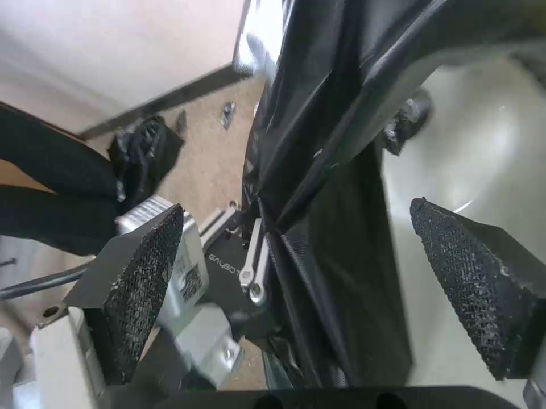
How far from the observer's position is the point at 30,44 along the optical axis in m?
0.497

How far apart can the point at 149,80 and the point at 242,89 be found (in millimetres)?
210

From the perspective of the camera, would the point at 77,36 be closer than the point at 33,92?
Yes

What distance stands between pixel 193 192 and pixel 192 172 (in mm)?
35

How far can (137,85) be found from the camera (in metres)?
0.601

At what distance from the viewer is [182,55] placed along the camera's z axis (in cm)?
50.6

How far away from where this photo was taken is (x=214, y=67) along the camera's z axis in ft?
1.747

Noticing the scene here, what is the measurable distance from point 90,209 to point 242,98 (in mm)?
464

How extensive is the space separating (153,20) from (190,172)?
0.711 feet

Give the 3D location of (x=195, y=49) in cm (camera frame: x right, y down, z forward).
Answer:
(-13.8, -20.9, 48.9)

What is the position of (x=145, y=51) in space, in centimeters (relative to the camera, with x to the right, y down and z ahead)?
(-23.3, -21.1, 50.0)

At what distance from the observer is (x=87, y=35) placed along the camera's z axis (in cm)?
46.7

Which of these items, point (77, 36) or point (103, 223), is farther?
point (103, 223)

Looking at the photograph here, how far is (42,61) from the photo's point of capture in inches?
21.25

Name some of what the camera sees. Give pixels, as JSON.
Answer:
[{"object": "bag", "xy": [330, 215]}]

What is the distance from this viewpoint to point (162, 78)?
1.884 feet

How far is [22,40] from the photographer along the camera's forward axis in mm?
489
